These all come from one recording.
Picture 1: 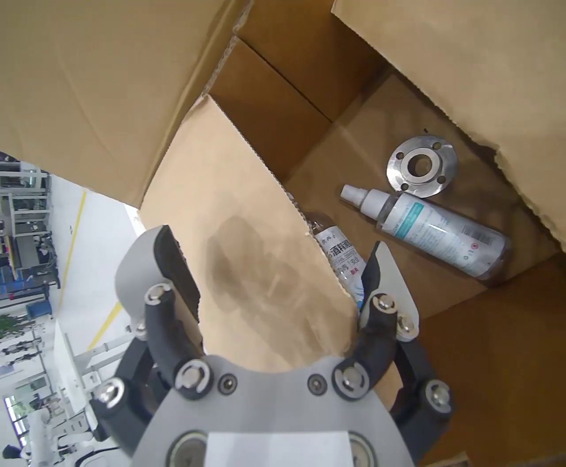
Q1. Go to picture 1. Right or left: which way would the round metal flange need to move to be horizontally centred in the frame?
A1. left

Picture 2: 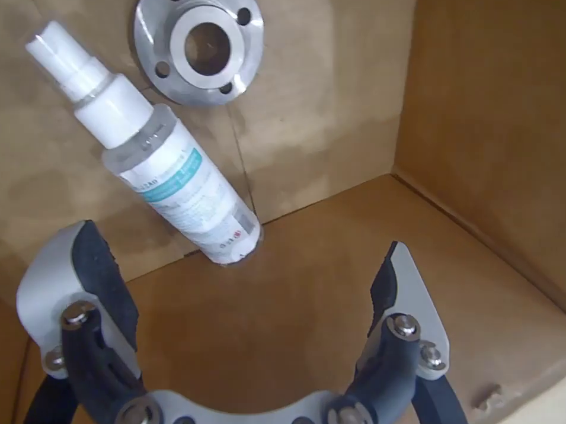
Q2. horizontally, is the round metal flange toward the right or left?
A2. left

